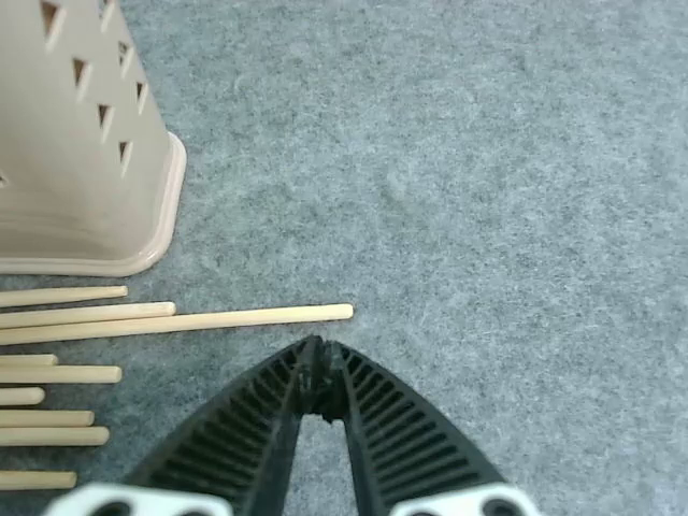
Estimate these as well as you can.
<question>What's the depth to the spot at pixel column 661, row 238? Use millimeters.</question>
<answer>~207mm</answer>
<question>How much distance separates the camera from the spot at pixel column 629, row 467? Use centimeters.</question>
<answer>~16.3cm</answer>
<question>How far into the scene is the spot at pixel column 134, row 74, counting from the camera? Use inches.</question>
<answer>~6.4in</answer>
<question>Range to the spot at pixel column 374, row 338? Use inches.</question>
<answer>~7.1in</answer>
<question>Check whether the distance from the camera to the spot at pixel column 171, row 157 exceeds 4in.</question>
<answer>yep</answer>
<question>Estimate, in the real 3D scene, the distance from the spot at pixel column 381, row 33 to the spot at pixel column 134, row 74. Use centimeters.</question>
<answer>~14.5cm</answer>
